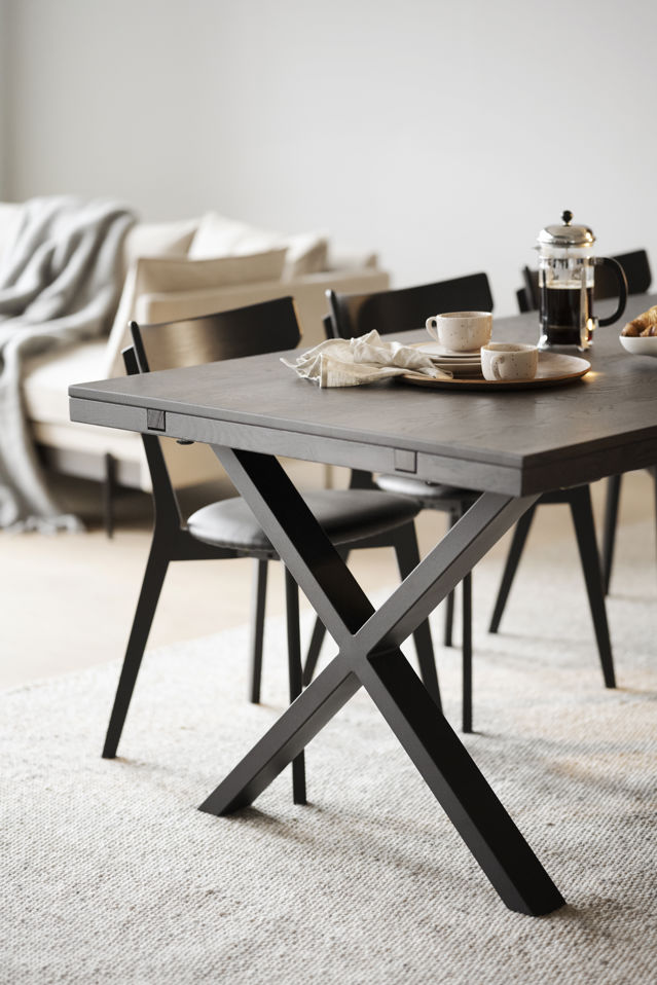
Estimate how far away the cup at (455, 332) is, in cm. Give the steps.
Endpoints: (425, 328), (492, 325)
Physical span ≈ 11.1 cm
Apparent span = √((492 − 425)² + (328 − 325)²) = 67 px
Focal length ≈ 2320 px
Distance = focal length × physical span ÷ apparent span = 2320 × 11.1 ÷ 67 = 384.4 cm
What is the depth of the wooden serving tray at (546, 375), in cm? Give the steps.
Endpoints: (408, 386), (591, 365)
Physical span ≈ 30.6 cm
Apparent span = √((591 − 408)² + (386 − 365)²) = 184 px
Distance = focal length × physical span ÷ apparent span = 2320 × 30.6 ÷ 184 = 385.8 cm
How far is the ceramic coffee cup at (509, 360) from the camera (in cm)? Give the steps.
Endpoints: (480, 362), (538, 362)
Physical span ≈ 9.3 cm
Apparent span = 538 − 480 = 58 px
Distance = focal length × physical span ÷ apparent span = 2320 × 9.3 ÷ 58 = 372.0 cm
